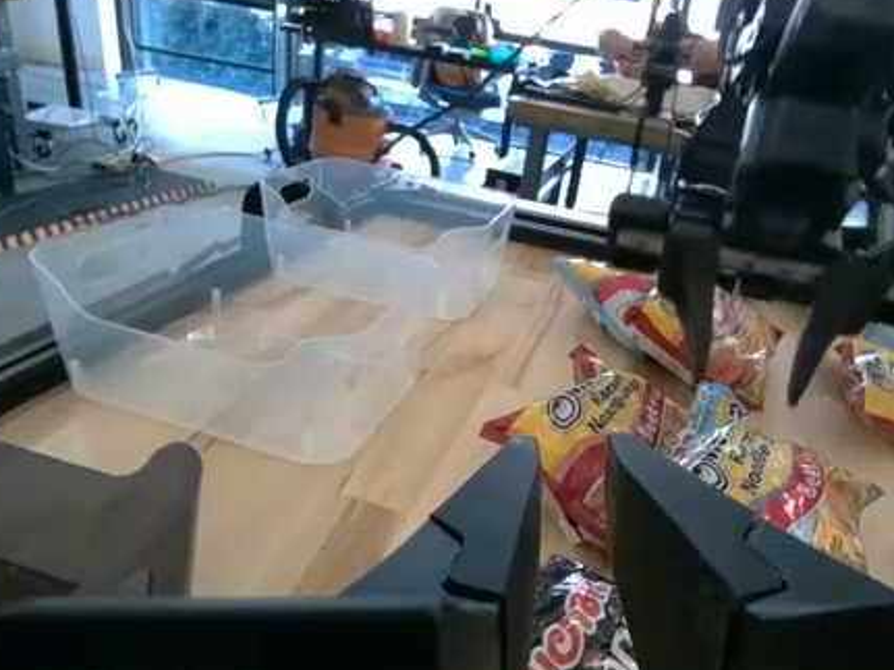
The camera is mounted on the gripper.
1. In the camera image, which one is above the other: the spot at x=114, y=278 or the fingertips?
The spot at x=114, y=278 appears above the fingertips in the camera image.
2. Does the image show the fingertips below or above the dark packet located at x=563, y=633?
In the image, the fingertips are above the dark packet located at x=563, y=633.
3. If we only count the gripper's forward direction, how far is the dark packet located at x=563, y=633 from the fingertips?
7.6 cm ahead.
